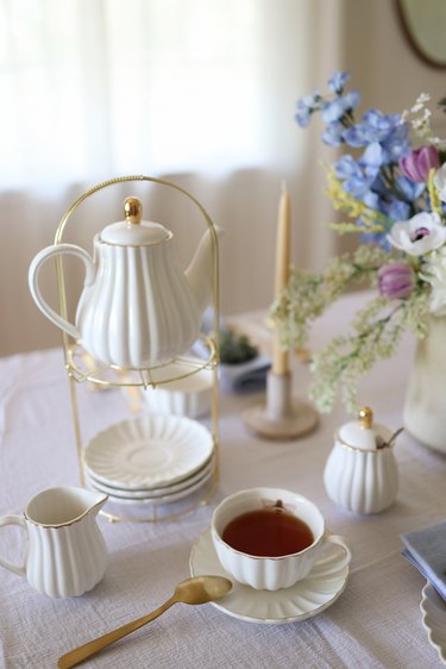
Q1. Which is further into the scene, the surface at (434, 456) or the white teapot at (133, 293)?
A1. surface at (434, 456)

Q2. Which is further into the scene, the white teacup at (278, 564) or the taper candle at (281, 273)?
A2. taper candle

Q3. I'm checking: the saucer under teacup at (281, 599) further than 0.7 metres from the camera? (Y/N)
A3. Y

